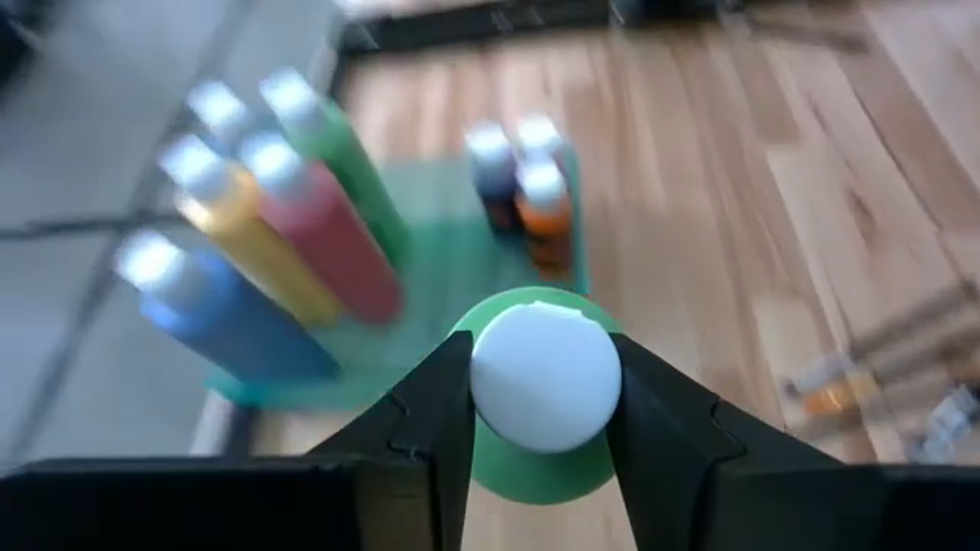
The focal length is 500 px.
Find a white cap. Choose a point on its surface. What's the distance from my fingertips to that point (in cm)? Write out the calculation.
Where the fingertips would meet: at (539, 367), depth ≈ 11.0 cm
White cap: at (545, 369), depth ≈ 9.1 cm
Ahead = object depth - fingertip depth = 9.1 - 11.0 = -1.9 cm
Right of the fingertips ≈ -0.1 cm
Down from the fingertips ≈ -0.3 cm
Distance = √(ahead² + right² + down²) = √((-1.9)² + (-0.1)² + (-0.3)²) = 1.9 cm
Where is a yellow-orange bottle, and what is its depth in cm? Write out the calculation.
Location: (542, 198)
Edges: (523, 225), (572, 211)
Apparent span = √((572 - 523)² + (225 - 211)²) = 51 px
Actual span ≈ 3.4 cm
Distance = focal length · actual span / apparent span = 500 · 3.4 / 51 = 33.3 cm
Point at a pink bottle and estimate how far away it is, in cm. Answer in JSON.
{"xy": [308, 211], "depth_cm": 28.3}
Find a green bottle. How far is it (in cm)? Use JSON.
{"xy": [322, 136], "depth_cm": 31.4}
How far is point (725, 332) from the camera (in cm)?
34.9
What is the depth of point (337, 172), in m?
0.328
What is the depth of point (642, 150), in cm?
45.4
